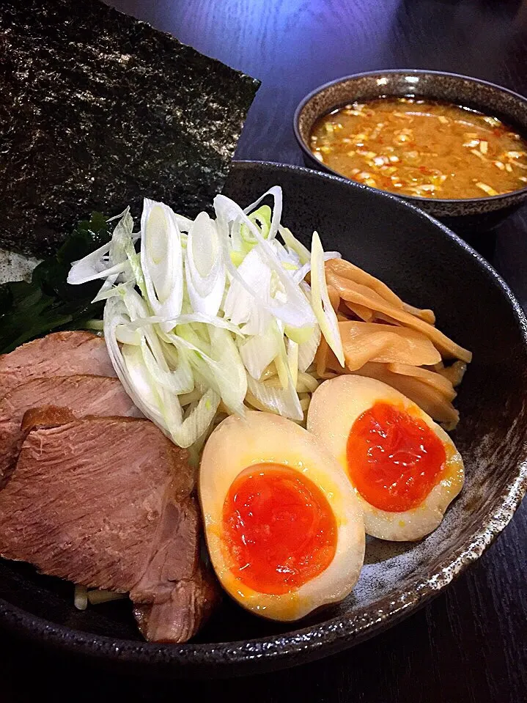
1. Depth estimate for the marinated soft-boiled egg half at (x=279, y=517), please. I need it in inches.
8.4 inches.
2. What depth would a depth sensor at the camera report for the runny orange yolk at (x=277, y=528)? I need it in inches.
8.3 inches.
3. How much jaw opening does the marinated soft-boiled egg half at (x=279, y=517) require? I need it in inches.
1.9 inches.
4. Measure the width of the white egg white at (x=310, y=464) from the image. I need it in inches.
1.9 inches.
5. Check whether the runny orange yolk at (x=277, y=528) measures more than 0.7 inches from side to side.
Yep.
